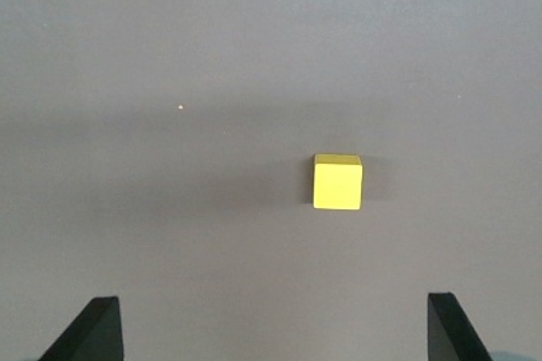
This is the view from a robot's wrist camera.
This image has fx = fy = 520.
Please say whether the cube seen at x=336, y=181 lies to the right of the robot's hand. yes
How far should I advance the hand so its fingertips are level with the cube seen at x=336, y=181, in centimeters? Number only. 37.3
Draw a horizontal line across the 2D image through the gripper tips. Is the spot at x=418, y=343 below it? yes
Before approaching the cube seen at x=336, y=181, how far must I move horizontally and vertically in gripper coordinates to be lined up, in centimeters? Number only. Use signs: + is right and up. 4.2, -5.3
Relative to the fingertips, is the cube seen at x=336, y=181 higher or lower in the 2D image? higher
